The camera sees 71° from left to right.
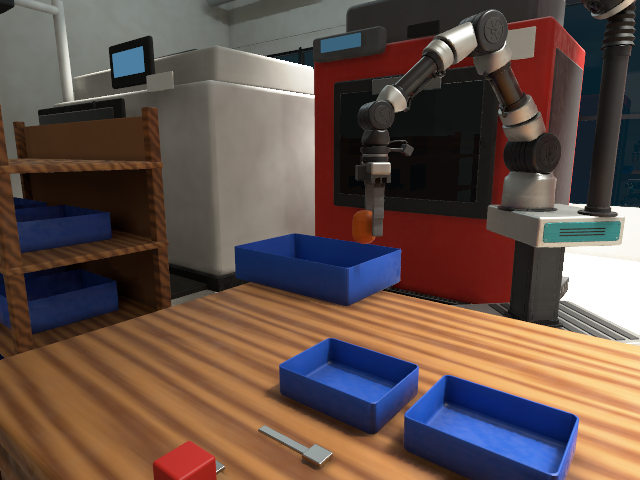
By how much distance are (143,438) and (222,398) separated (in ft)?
0.430

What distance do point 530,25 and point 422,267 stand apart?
1.605 metres

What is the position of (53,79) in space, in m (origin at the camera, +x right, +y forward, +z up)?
(-3.372, 5.628, 2.031)

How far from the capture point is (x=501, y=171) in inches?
106.72

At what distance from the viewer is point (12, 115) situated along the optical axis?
17.484ft

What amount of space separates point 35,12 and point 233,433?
655.7cm

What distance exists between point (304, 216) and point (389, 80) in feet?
5.733

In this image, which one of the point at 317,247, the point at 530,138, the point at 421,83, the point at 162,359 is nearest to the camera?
the point at 162,359

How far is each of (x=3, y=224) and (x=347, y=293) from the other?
1.180 meters

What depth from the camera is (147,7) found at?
6476 millimetres

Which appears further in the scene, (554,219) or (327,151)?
(327,151)

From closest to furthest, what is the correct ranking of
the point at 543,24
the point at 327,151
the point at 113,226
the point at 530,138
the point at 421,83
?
the point at 421,83 < the point at 530,138 < the point at 113,226 < the point at 543,24 < the point at 327,151

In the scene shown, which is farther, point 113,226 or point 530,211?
point 113,226

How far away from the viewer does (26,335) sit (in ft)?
5.106

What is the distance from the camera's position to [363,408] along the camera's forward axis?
60.6 centimetres

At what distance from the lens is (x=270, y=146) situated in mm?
3903

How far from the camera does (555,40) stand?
2486 mm

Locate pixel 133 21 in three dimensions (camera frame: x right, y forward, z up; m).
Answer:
(-2.658, 6.339, 3.114)

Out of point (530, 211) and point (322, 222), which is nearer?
point (530, 211)

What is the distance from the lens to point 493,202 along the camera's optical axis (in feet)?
9.084

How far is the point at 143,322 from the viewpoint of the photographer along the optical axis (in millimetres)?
1011

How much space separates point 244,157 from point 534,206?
281.2 cm

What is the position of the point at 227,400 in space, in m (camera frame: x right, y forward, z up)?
(-0.144, 0.695, -0.251)
